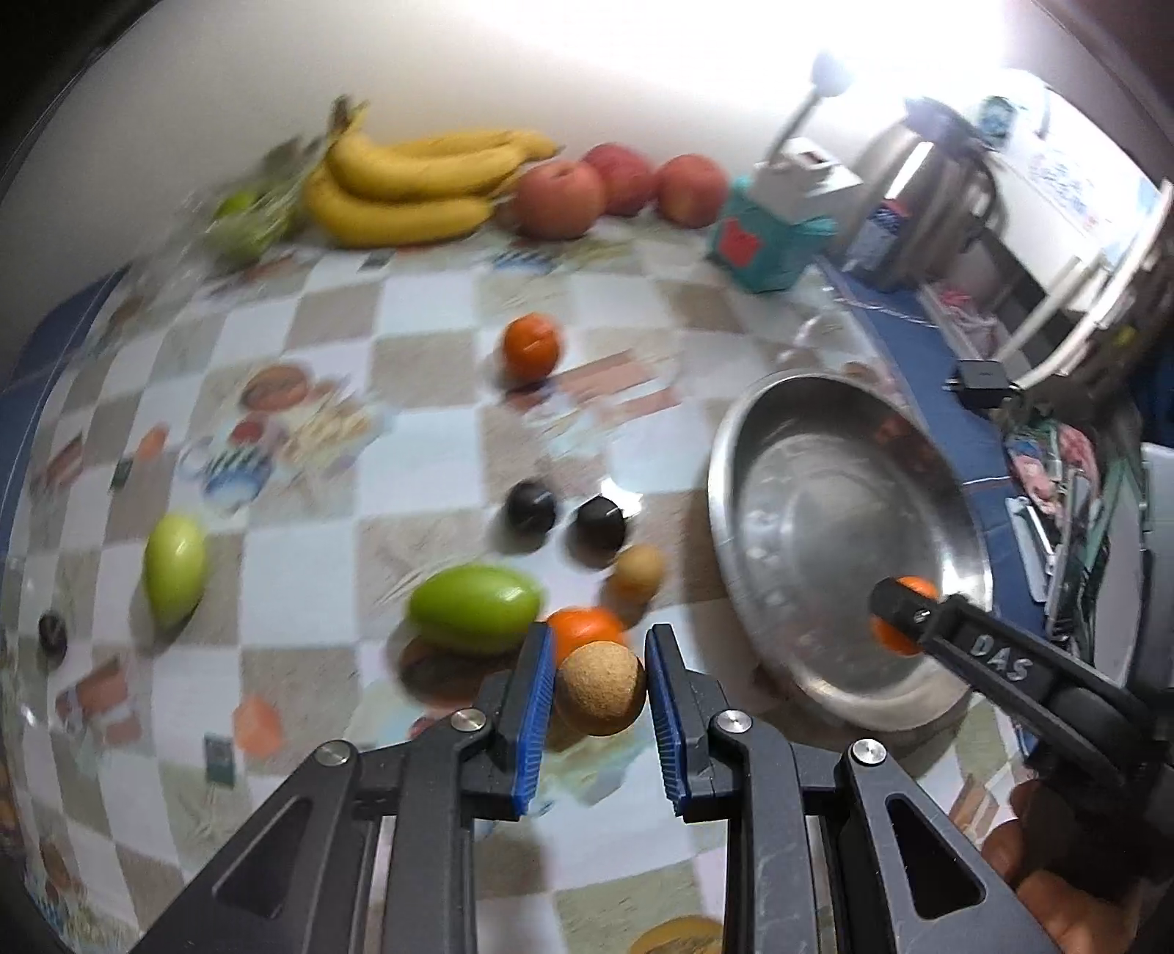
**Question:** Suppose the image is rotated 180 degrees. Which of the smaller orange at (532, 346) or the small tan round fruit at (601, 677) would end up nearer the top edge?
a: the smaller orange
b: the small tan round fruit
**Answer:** b: the small tan round fruit

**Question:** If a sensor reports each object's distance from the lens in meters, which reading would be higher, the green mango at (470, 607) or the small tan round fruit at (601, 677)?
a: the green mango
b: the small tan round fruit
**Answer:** a: the green mango

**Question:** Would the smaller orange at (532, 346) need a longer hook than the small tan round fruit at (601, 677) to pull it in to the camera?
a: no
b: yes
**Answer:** b: yes

